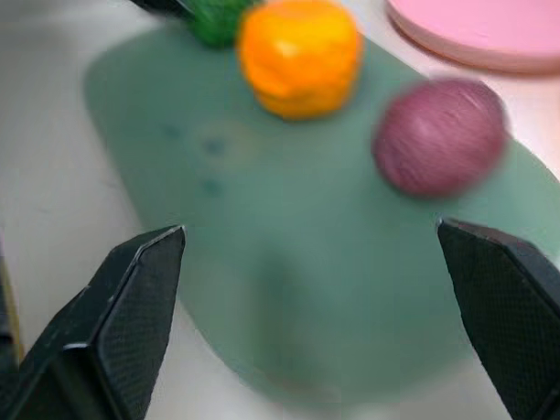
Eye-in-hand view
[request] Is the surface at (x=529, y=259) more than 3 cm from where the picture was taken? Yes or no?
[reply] Yes.
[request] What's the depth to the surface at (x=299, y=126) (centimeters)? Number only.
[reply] 22.7
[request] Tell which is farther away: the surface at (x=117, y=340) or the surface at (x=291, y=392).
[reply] surface at (x=291, y=392)
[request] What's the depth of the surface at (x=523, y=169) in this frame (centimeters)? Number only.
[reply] 20.5
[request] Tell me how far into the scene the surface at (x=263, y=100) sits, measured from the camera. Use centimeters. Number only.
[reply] 21.4
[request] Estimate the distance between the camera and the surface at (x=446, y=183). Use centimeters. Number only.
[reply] 17.2
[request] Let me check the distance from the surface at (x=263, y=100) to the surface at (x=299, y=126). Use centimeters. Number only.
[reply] 2.9
